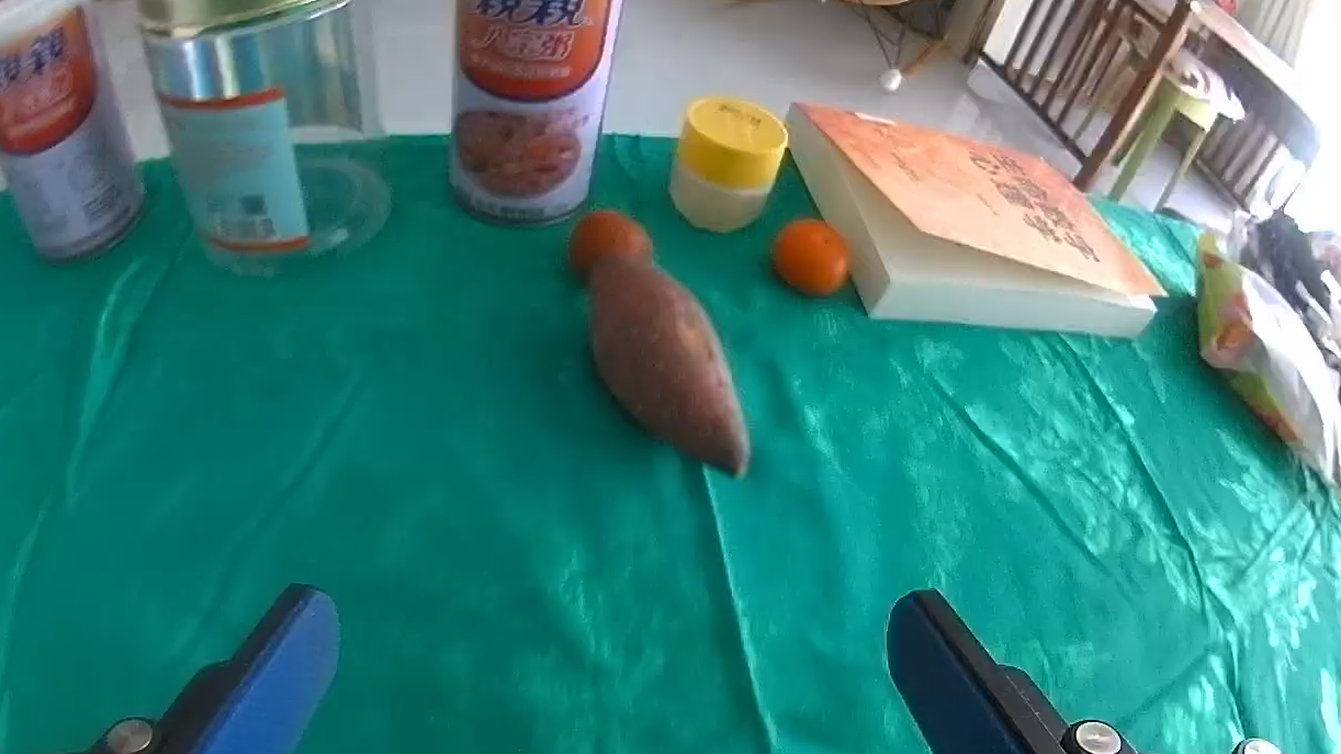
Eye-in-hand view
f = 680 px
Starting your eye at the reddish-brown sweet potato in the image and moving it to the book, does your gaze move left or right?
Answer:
right
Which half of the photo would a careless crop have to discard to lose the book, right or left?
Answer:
right
